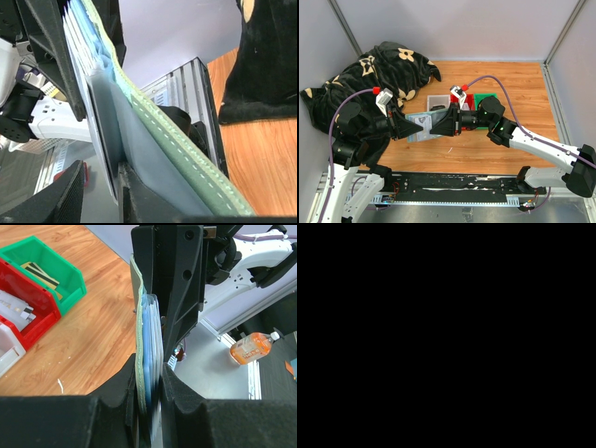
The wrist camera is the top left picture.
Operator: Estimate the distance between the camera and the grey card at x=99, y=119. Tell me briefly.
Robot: 11.5 cm, roughly.
